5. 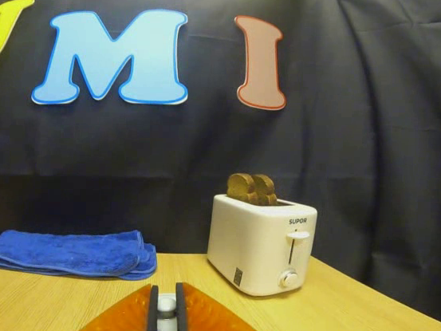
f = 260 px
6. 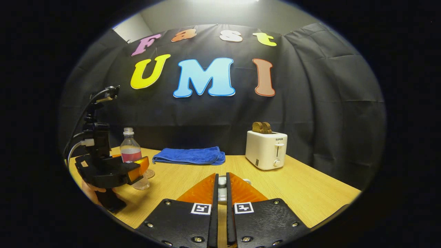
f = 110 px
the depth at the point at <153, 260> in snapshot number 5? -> The camera is 46.1 cm from the point at <153, 260> in snapshot number 5.
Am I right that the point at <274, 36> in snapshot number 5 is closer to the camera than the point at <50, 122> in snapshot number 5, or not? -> No.
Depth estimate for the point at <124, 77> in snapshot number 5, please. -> It's about 50.8 cm away.
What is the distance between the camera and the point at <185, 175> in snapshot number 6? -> Approximately 35.7 cm.
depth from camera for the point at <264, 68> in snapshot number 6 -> Looks like 61.2 cm.
